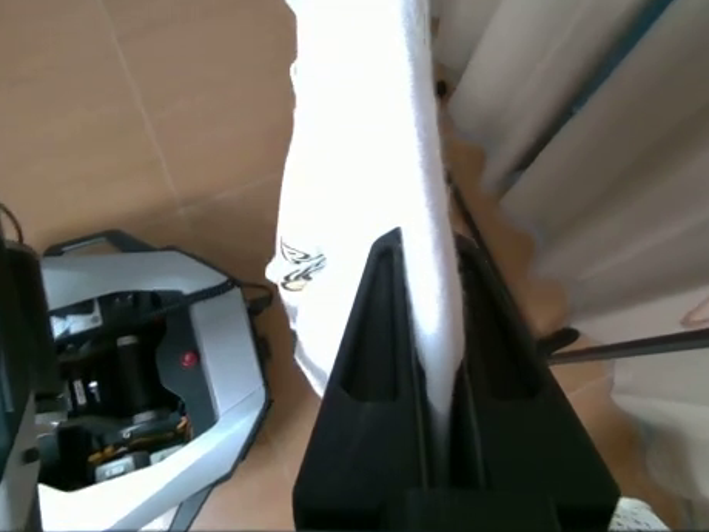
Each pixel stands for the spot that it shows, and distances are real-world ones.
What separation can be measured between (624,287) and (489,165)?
0.477 metres

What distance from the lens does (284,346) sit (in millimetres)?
1220

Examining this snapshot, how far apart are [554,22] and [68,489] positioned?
50.30 inches

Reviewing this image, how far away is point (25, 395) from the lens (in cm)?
39.3

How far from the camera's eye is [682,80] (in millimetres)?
730

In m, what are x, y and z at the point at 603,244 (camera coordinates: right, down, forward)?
(0.559, -0.048, 1.076)

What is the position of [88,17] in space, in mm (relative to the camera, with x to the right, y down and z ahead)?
(-734, -688, 1410)

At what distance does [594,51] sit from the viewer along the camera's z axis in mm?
833

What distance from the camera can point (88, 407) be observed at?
35.04 inches

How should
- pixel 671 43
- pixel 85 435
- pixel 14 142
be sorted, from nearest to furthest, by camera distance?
pixel 671 43, pixel 85 435, pixel 14 142

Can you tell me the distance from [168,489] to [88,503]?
0.434ft

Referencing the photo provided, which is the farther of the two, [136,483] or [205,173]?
[205,173]

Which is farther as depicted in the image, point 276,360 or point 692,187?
point 276,360

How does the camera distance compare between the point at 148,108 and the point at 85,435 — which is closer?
the point at 85,435

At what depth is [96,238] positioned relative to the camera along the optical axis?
1.035 meters

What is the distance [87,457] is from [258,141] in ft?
2.761

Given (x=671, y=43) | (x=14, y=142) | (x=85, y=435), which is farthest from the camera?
(x=14, y=142)

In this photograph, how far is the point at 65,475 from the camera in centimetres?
94.2

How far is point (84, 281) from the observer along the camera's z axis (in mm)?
962

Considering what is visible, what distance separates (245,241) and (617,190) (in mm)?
881

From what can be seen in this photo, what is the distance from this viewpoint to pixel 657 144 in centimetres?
87.3

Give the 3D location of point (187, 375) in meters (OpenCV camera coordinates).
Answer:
(-0.314, 0.207, 0.954)

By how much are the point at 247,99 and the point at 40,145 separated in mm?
535
